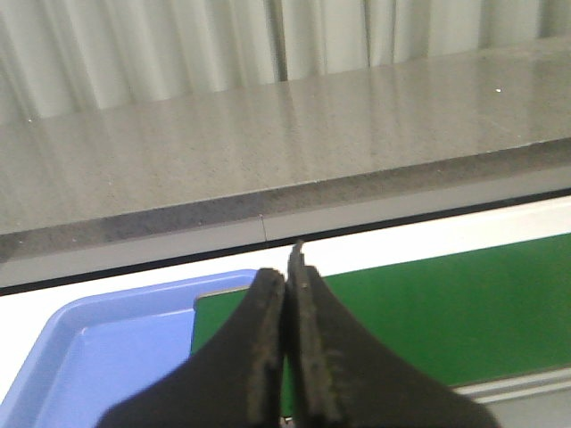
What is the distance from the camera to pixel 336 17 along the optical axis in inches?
43.14

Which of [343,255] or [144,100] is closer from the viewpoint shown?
[343,255]

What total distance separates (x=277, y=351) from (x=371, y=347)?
21 mm

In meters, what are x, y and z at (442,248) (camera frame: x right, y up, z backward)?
(0.204, -0.070, -0.572)

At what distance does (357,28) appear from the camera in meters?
1.11

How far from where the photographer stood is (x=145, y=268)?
0.63m

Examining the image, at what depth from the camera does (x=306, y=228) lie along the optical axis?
62.5cm

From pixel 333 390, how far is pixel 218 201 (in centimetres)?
53.1

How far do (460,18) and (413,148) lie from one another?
689mm

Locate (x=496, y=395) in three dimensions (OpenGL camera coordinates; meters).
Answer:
(0.154, -0.147, -0.322)

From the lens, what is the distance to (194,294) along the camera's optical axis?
0.53 m

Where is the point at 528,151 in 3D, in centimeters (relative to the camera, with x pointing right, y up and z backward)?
(33.0, 5.9, -60.1)

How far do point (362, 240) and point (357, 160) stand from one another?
0.373ft

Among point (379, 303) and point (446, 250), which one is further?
point (446, 250)

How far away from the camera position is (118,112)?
1095 millimetres

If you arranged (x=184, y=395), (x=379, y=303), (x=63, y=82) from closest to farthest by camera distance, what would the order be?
(x=184, y=395) → (x=379, y=303) → (x=63, y=82)

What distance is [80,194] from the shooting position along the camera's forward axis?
655mm

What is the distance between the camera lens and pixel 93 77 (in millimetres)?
1082

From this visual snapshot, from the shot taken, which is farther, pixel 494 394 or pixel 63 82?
pixel 63 82

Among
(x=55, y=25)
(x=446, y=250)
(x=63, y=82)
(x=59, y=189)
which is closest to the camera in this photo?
(x=446, y=250)

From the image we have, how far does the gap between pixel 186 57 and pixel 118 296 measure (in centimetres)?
77.1

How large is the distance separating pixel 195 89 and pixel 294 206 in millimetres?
684

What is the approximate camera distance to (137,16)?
1043 millimetres
